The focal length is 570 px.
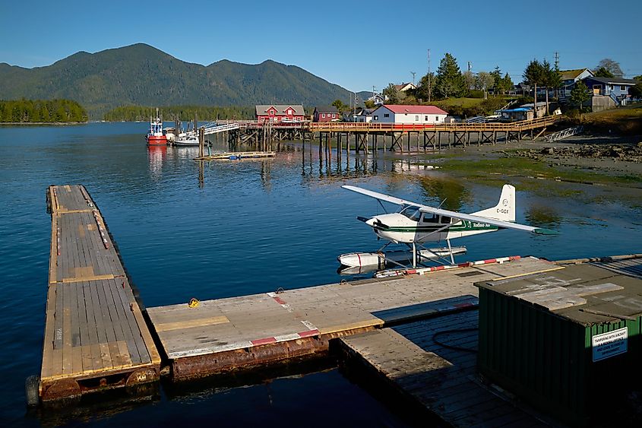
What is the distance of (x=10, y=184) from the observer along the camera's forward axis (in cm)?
5197

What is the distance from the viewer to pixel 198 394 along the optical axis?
44.1 ft

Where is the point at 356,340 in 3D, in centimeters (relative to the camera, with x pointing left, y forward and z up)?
(-91, 1448, -325)

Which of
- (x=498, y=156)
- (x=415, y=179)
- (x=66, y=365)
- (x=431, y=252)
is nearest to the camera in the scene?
(x=66, y=365)

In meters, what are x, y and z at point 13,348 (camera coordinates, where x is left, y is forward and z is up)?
(8.87, 16.30, -3.88)

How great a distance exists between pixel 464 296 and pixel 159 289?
1137cm

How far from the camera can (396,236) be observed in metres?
22.3

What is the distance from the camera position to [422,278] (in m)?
20.0

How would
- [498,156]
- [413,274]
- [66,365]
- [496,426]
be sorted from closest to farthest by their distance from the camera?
[496,426]
[66,365]
[413,274]
[498,156]

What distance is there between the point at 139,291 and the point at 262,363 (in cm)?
905

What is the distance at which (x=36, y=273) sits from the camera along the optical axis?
23.8m

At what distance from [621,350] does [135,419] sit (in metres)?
9.98

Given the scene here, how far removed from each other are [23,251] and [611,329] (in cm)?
2632

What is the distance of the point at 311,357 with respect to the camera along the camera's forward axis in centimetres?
1476

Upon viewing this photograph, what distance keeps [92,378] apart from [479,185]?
39534 mm

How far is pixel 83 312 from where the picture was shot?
52.1 feet

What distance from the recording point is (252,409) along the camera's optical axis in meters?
13.0

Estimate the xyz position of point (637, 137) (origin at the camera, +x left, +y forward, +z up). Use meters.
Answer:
(-37.02, 66.06, 8.88)

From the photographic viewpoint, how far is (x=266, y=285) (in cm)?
2188

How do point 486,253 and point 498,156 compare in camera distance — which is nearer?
point 486,253

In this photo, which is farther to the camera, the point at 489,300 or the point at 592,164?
the point at 592,164

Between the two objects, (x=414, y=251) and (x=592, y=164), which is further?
(x=592, y=164)

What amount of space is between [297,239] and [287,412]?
16.9 m
